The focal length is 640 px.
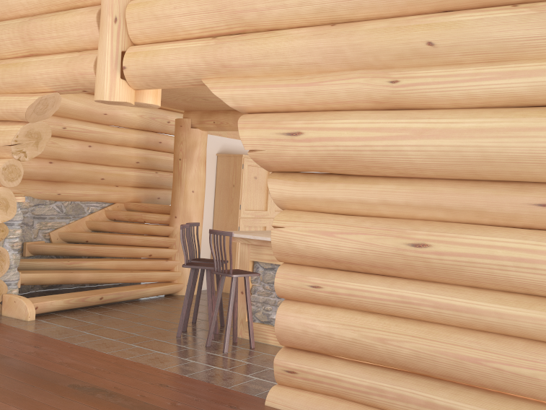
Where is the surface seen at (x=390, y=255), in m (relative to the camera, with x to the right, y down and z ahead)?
(0.88, 0.38, 4.74)

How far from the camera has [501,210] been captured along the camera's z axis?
172 inches

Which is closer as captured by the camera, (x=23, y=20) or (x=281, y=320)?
(x=281, y=320)

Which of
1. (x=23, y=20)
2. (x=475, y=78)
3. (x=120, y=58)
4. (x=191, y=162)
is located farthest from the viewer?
(x=191, y=162)

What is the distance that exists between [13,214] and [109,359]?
2.82 metres

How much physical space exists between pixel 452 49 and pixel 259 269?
392cm

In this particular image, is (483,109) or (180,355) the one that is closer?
(483,109)

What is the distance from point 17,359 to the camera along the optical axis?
626cm

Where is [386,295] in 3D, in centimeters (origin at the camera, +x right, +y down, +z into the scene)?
(85, 68, 478)

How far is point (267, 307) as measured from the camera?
25.0 feet

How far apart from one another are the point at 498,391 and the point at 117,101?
454 cm

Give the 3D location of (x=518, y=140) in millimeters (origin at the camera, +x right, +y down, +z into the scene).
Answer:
(1632, -429, 4180)

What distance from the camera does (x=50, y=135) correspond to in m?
8.18

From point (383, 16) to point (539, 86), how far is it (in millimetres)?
1416

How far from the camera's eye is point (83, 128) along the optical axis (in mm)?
10495

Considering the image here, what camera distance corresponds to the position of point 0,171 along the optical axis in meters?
7.97

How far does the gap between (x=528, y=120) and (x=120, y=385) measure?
3973 mm

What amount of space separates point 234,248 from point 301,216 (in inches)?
231

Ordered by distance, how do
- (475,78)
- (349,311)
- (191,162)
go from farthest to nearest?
(191,162), (349,311), (475,78)

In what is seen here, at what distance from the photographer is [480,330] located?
14.6ft

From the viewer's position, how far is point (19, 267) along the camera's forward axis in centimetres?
926

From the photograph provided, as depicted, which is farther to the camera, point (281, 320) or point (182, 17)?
point (182, 17)

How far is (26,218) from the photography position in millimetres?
9835
